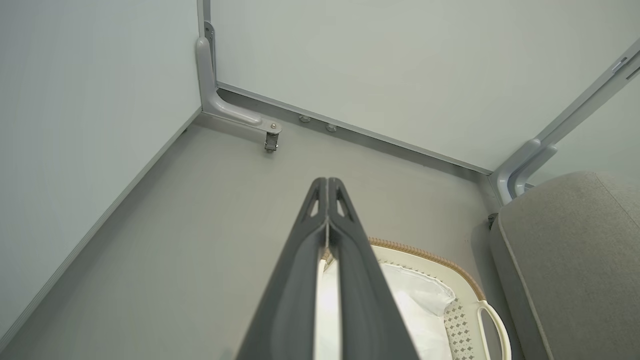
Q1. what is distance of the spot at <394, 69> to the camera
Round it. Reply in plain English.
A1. The distance from the camera to the spot at <394, 69> is 62 centimetres.

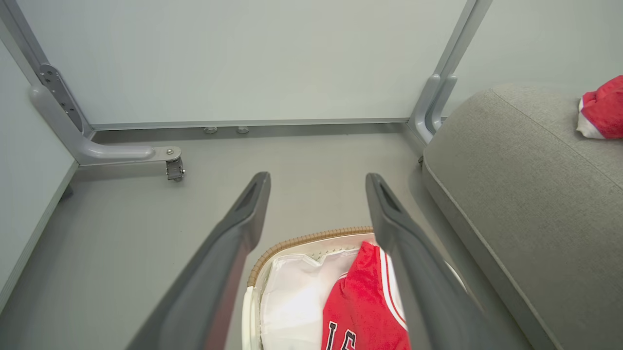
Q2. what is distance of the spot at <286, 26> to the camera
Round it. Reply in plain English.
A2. The distance from the camera to the spot at <286, 26> is 53 centimetres.

